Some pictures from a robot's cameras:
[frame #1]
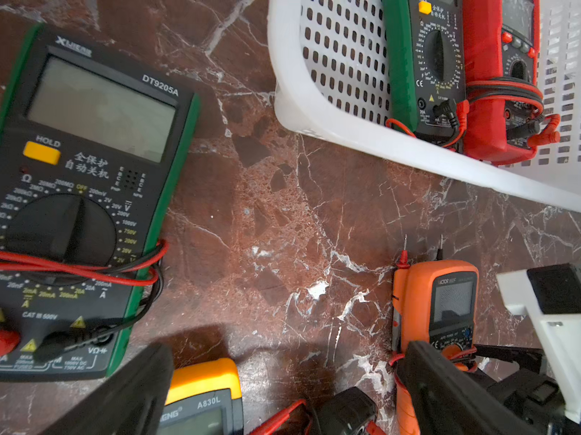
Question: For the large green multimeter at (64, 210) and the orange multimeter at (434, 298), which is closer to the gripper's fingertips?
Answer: The large green multimeter

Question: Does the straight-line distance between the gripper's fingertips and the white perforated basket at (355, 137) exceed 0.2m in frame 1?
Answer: Nope

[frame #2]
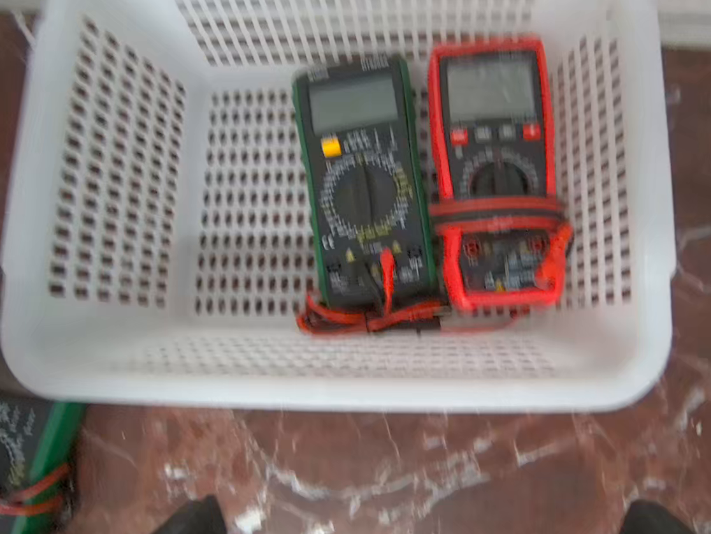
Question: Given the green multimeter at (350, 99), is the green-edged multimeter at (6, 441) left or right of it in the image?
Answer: Left

